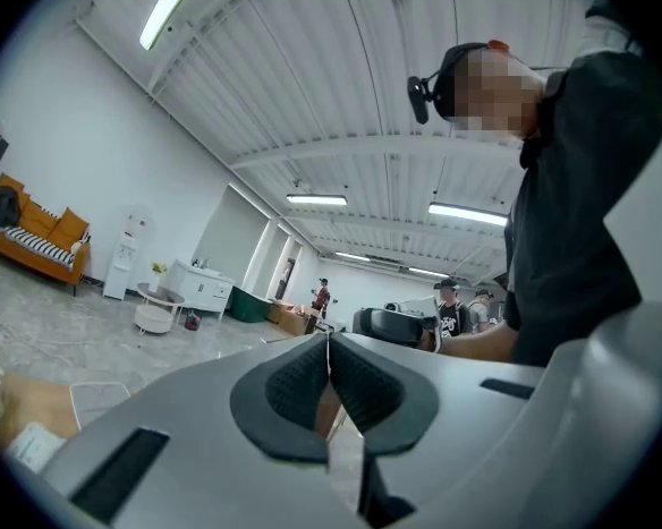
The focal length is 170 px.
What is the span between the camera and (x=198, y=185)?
253.1 centimetres

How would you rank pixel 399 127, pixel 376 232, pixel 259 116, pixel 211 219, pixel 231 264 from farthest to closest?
1. pixel 376 232
2. pixel 231 264
3. pixel 211 219
4. pixel 259 116
5. pixel 399 127

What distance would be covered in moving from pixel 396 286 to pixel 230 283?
15.599 feet

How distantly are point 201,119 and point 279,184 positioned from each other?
2.018 m

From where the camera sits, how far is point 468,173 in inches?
68.37

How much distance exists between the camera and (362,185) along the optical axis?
9.140ft

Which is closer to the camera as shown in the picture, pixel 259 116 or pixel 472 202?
pixel 259 116

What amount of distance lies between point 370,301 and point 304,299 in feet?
7.176

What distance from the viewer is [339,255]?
5.882 m

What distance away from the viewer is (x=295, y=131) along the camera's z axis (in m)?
1.981

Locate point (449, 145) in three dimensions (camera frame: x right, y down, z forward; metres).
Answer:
(1.300, -1.270, 1.380)

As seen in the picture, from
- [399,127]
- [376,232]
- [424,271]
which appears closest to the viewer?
[399,127]

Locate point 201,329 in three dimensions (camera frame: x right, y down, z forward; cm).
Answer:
(-206.0, 106.8, 226.6)

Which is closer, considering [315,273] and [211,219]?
[211,219]

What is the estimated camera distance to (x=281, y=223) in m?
4.919

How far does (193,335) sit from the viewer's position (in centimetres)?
195.6

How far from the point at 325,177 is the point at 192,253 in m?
2.951

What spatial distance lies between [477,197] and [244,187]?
15.232ft

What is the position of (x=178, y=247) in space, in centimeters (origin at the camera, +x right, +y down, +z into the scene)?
(-278.4, -26.6, 248.1)

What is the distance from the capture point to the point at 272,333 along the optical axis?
12.146 feet

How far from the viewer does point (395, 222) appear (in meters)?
3.565

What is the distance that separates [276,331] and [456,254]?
5.096m

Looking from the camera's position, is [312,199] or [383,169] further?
[312,199]
